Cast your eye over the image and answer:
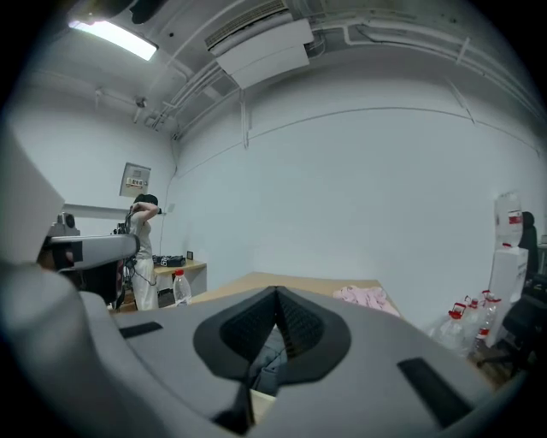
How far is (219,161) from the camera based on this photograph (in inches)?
59.46

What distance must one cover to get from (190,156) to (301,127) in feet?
6.352

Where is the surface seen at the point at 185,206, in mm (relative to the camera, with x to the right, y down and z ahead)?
(-1462, -240, 1836)

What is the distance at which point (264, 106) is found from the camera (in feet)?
4.210

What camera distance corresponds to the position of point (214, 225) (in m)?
1.476

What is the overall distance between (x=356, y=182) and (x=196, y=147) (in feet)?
7.771

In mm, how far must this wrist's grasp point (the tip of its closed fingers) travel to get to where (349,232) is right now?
934

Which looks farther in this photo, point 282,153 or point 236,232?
point 236,232

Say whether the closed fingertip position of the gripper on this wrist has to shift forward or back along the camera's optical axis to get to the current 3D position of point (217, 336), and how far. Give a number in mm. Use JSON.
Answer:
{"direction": "back", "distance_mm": 52}

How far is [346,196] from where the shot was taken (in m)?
0.883

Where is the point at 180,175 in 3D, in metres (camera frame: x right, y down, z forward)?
(-1.731, -0.834, 1.983)

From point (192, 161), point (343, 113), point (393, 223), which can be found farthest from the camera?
point (192, 161)

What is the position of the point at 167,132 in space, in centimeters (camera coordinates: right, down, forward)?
(-219.3, -182.2, 186.4)

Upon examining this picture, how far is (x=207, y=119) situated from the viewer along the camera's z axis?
1.744 m

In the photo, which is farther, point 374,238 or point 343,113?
point 343,113

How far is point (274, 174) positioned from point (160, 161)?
2.390 meters

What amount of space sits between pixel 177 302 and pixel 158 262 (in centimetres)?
131.5

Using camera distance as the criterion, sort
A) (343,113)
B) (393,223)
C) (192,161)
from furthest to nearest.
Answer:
(192,161) → (343,113) → (393,223)

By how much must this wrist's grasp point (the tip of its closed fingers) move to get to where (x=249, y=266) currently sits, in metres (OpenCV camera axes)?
(-0.246, 0.394, 1.123)

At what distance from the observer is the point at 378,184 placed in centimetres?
78.2

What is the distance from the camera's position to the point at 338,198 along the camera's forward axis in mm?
907

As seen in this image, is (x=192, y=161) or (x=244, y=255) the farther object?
(x=192, y=161)

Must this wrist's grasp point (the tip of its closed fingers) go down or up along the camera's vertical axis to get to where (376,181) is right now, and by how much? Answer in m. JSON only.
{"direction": "up", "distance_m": 0.345}

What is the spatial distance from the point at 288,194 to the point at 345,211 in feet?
1.574

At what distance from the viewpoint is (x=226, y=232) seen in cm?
138.7

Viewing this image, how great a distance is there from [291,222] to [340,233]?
398 millimetres

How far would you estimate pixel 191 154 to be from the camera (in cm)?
186.6
